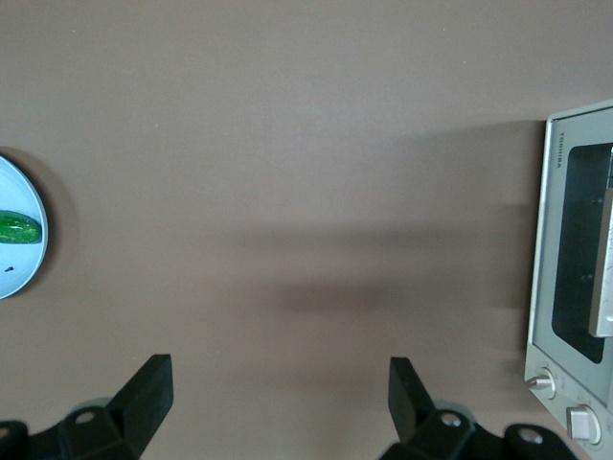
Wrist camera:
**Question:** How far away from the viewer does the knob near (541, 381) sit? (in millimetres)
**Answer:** 448 millimetres.

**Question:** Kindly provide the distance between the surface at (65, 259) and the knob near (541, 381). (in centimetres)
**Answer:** 66.7 centimetres.

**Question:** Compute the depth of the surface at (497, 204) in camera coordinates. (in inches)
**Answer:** 19.7 inches.

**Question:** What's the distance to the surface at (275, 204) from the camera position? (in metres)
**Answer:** 0.514 metres.

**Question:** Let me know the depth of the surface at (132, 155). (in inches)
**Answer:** 20.1 inches.

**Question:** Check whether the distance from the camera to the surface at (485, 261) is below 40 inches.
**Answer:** Yes.

